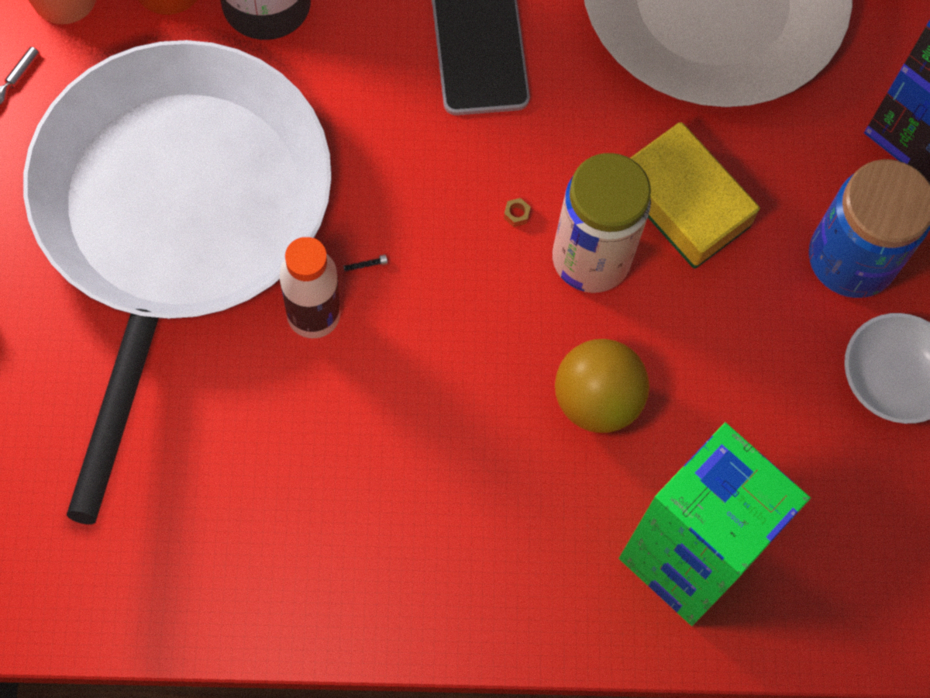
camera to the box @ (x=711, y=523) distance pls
Around 3.5 feet.
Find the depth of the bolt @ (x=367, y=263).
Around 4.3 feet.
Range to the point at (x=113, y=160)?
Around 4.4 feet.
